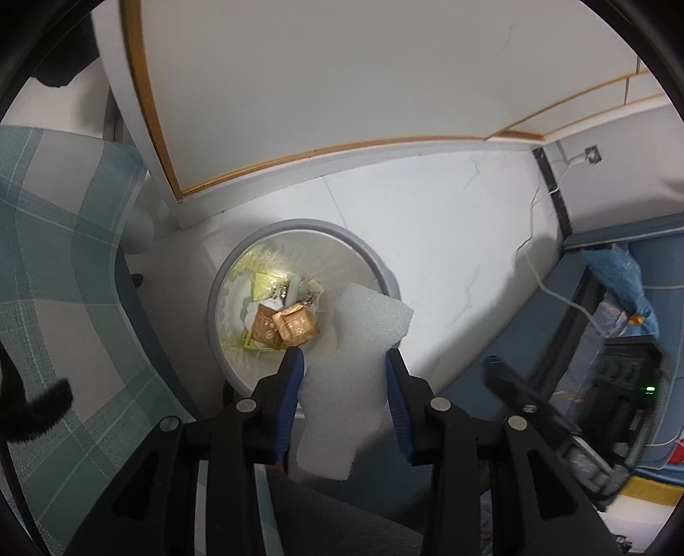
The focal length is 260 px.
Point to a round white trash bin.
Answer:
[240,273]

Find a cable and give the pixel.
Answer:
(580,308)

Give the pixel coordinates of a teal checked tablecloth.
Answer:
[56, 256]

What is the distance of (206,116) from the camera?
0.18 meters

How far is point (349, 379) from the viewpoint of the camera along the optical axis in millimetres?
113

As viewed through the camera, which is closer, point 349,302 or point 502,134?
point 349,302

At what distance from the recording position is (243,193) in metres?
0.41

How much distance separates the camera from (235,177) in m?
0.34

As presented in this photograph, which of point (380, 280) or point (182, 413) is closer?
point (182, 413)

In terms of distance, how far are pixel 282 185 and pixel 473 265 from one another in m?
0.54

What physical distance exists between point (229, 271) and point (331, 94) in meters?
0.22

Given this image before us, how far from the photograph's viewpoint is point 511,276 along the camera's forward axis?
751 mm

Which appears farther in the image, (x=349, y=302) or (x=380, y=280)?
(x=380, y=280)

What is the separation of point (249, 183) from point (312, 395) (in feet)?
1.21

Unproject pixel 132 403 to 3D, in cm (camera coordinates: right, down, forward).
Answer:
(-15.0, 8.0, 13.1)

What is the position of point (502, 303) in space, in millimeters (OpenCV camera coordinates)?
(509, 37, 722)

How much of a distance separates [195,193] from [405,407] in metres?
0.37

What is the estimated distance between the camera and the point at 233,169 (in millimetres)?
318

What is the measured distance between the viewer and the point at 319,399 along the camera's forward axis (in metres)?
0.11

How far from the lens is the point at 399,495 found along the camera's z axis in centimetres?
32.7
